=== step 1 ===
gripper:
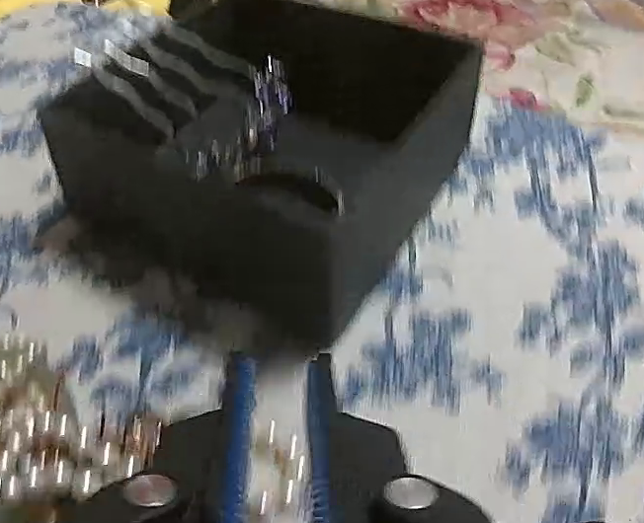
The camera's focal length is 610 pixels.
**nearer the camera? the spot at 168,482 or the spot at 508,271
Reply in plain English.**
When the spot at 168,482 and the spot at 508,271 are compared by distance to the camera, the closer is the spot at 168,482.

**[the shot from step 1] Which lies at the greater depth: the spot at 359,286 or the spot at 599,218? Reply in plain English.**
Checking the spot at 359,286 against the spot at 599,218, the farther from the camera turns out to be the spot at 599,218.

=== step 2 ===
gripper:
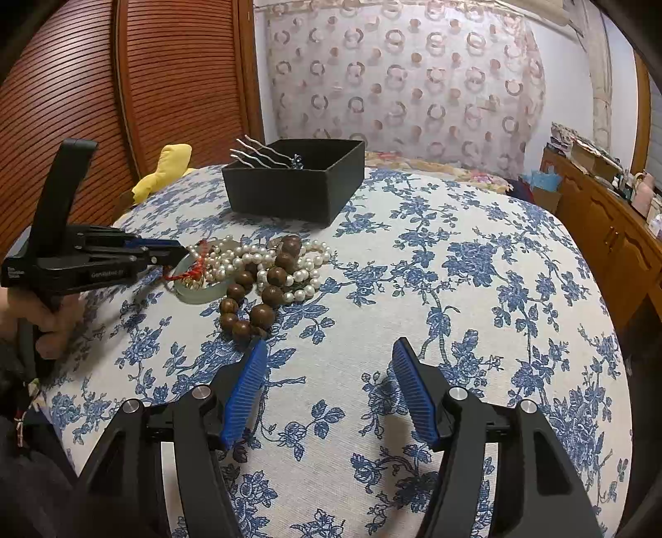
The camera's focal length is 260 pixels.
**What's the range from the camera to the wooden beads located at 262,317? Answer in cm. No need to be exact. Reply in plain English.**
From the look of it, the wooden beads located at 262,317 are 14 cm from the camera.

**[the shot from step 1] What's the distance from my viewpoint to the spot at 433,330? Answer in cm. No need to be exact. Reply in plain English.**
Seen from the camera, the spot at 433,330 lies at a depth of 20 cm.

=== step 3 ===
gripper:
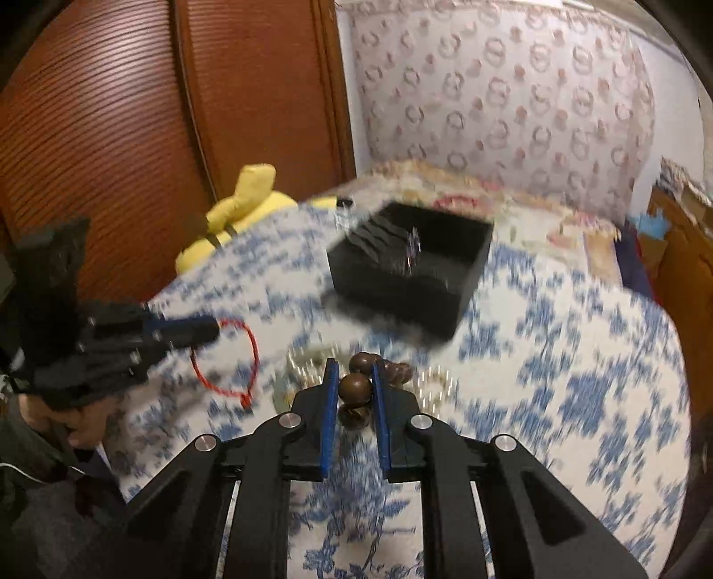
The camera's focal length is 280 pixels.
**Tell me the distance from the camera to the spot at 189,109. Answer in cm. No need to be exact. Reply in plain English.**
Along the camera's viewing axis, the spot at 189,109 is 61 cm out.

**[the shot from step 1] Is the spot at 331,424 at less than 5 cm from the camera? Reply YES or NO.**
NO

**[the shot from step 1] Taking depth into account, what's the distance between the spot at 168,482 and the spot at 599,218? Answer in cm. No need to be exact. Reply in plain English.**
The 3D distance between the spot at 168,482 and the spot at 599,218 comes to 22 cm.

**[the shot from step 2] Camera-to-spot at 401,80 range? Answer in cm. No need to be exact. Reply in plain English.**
The distance between the camera and the spot at 401,80 comes out to 146 cm.

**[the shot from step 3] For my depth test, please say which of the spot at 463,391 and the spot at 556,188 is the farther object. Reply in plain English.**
Comparing how far the spot at 463,391 and the spot at 556,188 are from the camera, the farther is the spot at 556,188.

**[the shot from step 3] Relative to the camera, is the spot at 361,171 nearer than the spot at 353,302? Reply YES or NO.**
NO

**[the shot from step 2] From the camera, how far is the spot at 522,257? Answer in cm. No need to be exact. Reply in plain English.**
In camera coordinates, the spot at 522,257 has a depth of 20 cm.

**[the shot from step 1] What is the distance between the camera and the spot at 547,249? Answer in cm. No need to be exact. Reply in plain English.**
The distance from the camera to the spot at 547,249 is 23 cm.

